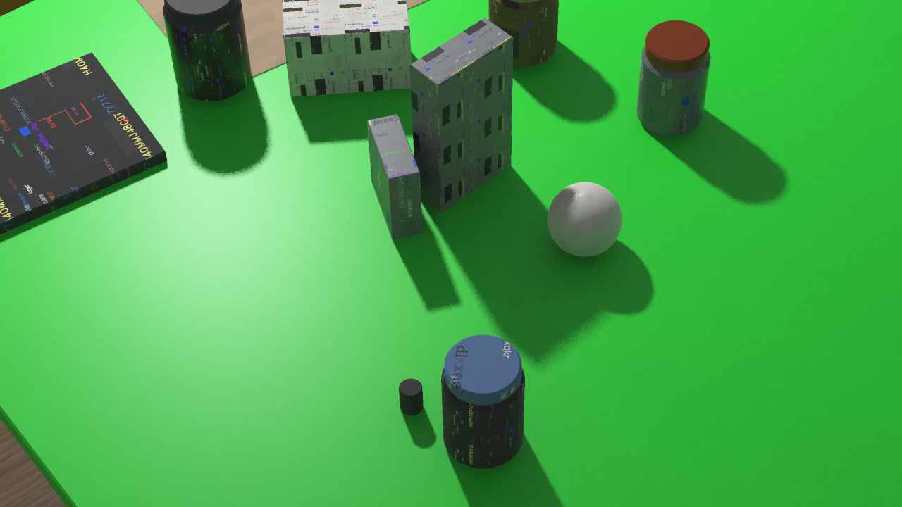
Measured in 3D, the distance from the ball at 584,219 to the box at 346,46 is 31 centimetres.
The surface at 674,368 and the jar at 483,401 are 21 centimetres apart.
From the camera's viewpoint, the closer of the box at 346,46 and the surface at 456,410 is the surface at 456,410.
